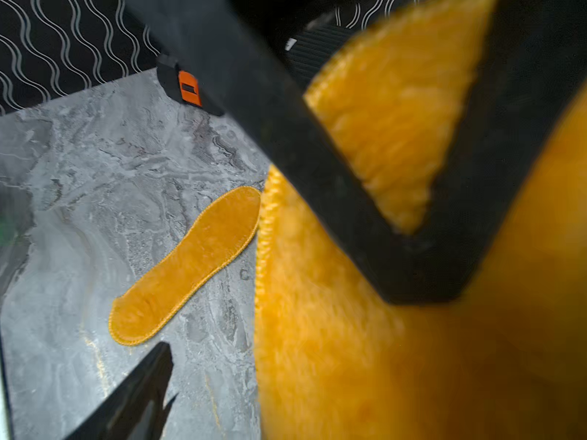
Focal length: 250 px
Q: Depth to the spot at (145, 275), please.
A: Around 275 millimeters
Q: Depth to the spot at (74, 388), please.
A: Around 216 millimeters
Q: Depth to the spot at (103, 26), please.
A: Around 436 millimeters
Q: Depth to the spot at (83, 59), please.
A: Around 442 millimeters
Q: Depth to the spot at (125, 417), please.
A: Around 59 millimeters
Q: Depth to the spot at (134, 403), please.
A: Around 63 millimeters
